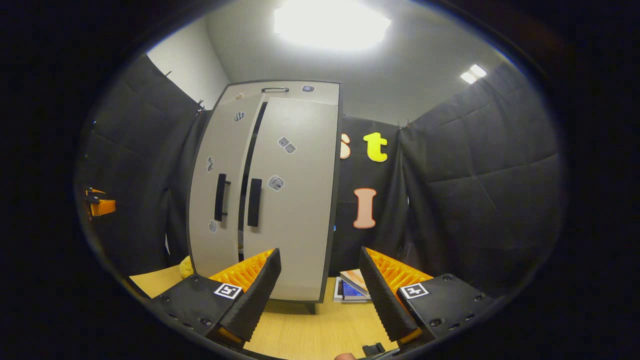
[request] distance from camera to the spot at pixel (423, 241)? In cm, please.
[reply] approximately 76.9cm
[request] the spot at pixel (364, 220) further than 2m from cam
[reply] no
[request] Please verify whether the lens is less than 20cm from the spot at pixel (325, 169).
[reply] no
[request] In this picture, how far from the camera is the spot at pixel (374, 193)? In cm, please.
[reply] approximately 103.2cm
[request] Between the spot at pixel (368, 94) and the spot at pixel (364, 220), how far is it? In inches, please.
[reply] approximately 45.1in
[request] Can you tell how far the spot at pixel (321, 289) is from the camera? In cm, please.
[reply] approximately 44.2cm
